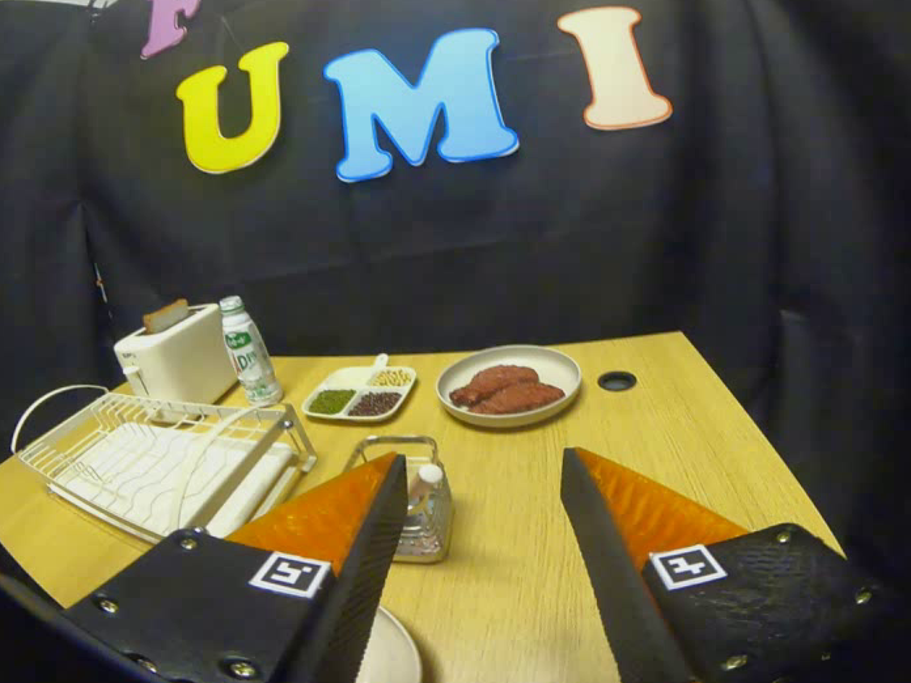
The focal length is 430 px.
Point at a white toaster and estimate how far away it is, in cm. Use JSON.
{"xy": [176, 363], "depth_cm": 52.0}
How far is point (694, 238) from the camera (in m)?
0.735
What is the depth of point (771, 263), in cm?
69.9
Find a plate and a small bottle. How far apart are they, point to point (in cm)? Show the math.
Plate: at (559, 369), depth ≈ 60.7 cm
Small bottle: at (250, 360), depth ≈ 57.1 cm
Gap in the image plane ≈ 46.2 cm
Depth gap = 60.7 - 57.1 = 3.6 cm
Straight-line distance = sqrt(gap in the image plane^2 + depth gap^2) = sqrt(46.2^2 + 3.6^2) = 46.3 cm
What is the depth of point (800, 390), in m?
0.652
